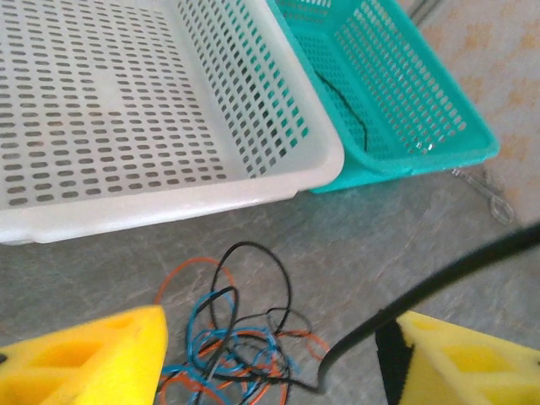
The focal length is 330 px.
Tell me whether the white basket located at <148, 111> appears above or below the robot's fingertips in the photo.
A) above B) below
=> A
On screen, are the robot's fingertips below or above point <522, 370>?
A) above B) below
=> A
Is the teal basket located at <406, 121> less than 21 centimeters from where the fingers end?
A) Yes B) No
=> B
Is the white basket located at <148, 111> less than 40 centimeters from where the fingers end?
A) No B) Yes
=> B
